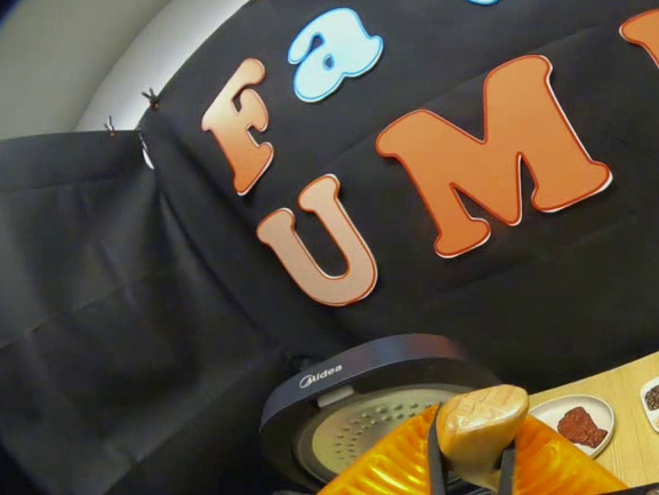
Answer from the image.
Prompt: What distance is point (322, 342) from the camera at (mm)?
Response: 1029 millimeters

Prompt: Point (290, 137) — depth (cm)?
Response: 83.4 centimeters

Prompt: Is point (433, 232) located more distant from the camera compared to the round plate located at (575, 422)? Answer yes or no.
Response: yes

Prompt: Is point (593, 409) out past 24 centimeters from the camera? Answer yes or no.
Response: yes

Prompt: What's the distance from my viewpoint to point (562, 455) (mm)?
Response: 79 millimeters

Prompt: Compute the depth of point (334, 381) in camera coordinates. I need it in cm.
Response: 22.5 centimeters

